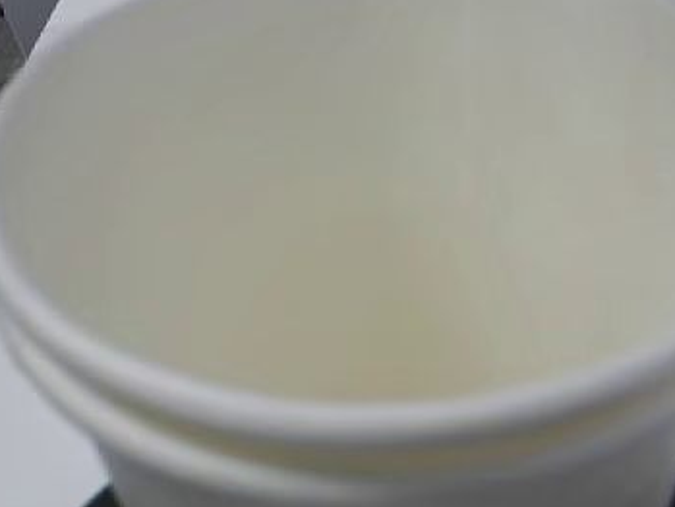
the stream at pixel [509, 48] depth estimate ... no stream in view
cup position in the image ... [389, 447]
